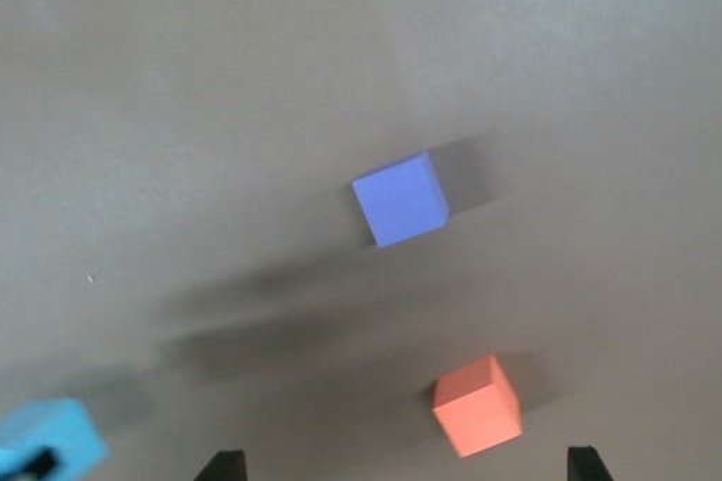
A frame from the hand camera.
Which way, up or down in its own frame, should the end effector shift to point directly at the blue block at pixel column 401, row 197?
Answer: up
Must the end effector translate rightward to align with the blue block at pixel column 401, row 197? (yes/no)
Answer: no
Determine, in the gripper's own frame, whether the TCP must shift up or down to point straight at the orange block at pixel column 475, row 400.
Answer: down
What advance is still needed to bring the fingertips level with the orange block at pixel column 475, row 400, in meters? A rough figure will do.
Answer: ~0.32 m
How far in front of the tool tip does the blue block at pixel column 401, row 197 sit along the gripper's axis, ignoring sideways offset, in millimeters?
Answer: ~288 mm
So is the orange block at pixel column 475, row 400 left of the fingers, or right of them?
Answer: right
